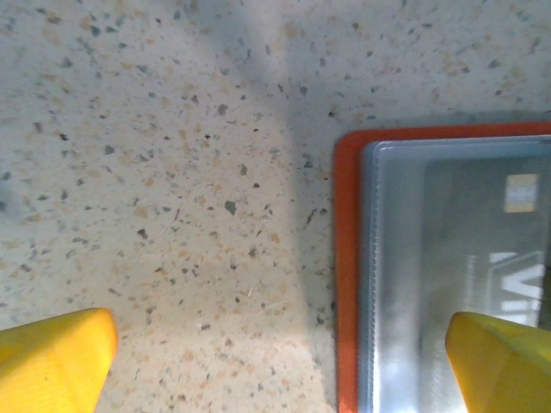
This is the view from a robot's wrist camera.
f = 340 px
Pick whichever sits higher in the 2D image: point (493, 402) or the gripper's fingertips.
the gripper's fingertips

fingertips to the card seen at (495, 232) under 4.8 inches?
yes

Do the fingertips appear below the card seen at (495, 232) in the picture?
yes

